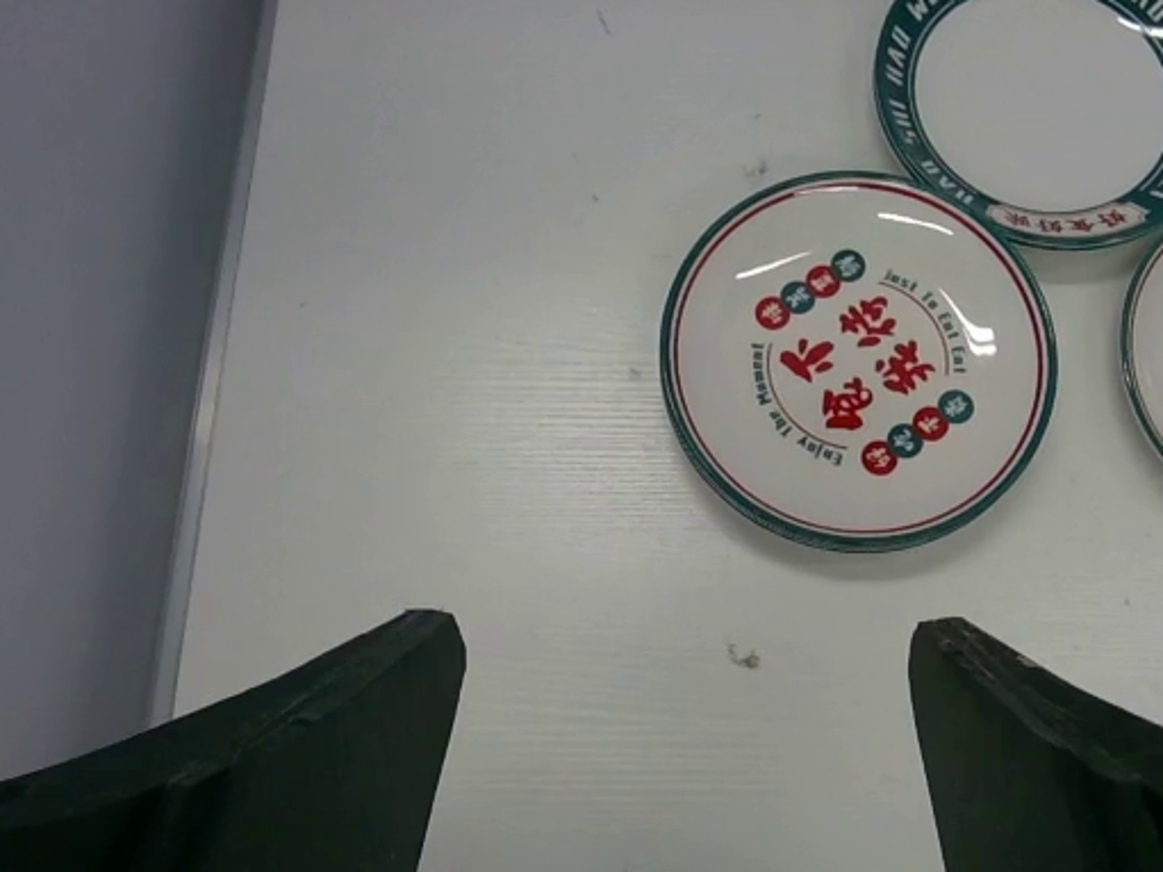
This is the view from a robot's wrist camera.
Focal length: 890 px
Prompt: To slide the red-character plate located at column 863, row 356 toward the centre of the photo, which side of it should you push on, left or right?
Response: right

Prompt: If air were blown at the teal-rimmed plate located at column 1054, row 99 from the outside inward toward the photo's middle, which way would the teal-rimmed plate located at column 1054, row 99 be pushed, left or right?
Response: left

